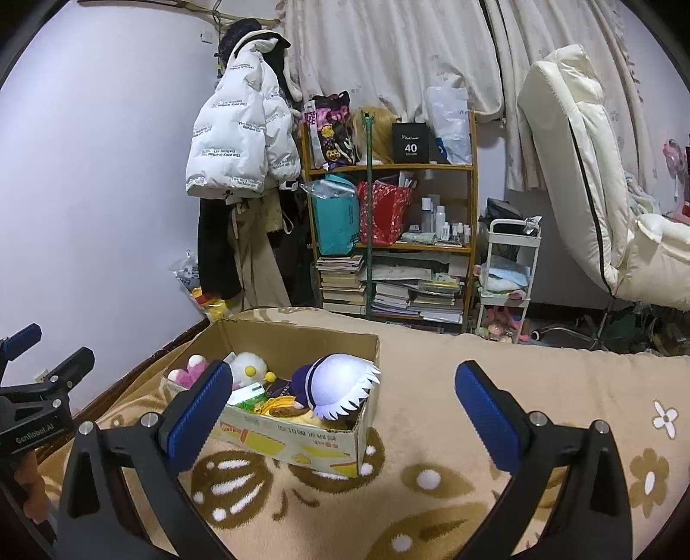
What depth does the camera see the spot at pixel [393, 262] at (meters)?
1.151 m
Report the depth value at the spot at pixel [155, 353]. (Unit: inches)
41.1 in
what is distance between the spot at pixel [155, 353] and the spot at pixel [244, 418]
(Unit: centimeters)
118.0 cm
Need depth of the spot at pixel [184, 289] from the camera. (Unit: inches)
46.3 in
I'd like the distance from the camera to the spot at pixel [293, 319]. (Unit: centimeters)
60.4 cm
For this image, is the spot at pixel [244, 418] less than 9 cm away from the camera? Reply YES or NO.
NO
